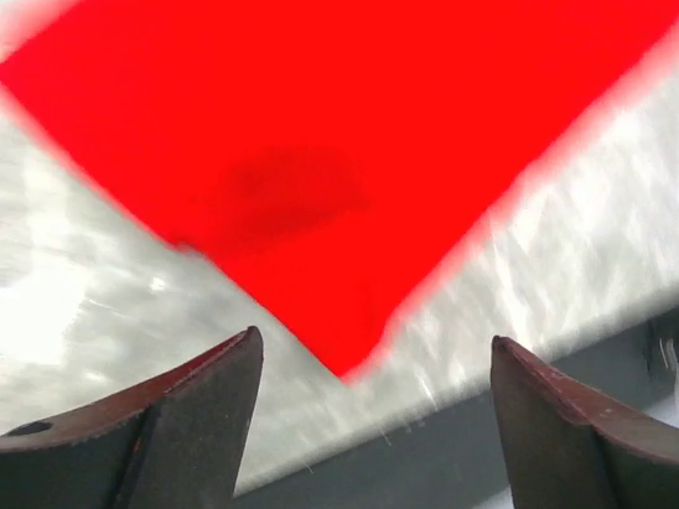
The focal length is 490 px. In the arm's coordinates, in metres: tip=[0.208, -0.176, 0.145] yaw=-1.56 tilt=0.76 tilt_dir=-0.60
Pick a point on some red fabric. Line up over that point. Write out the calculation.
Red fabric: at (317, 135)
Spot straight below the gripper: (268, 257)
Offset right in the picture ≈ 0.030 m
Offset up in the picture ≈ 0.064 m
Picture right, in the arm's axes = (cos(yaw), sin(yaw)) = (cos(-1.56), sin(-1.56)) = (0.011, -1.000)
Picture up, in the arm's axes = (-sin(yaw), cos(yaw)) = (1.000, 0.011)
Move = offset right × picture right + offset up × picture up = 0.030 × (0.011, -1.000) + 0.064 × (1.000, 0.011) = (0.064, -0.029) m
Goal = tip + move = (0.208, -0.176) + (0.064, -0.029) = (0.272, -0.205) m
Distance to move = √(0.064² + (-0.029)²) = 0.070 m
Lined up to begin with (within 0.02 m)? 0.070 ≥ 0.02, so no
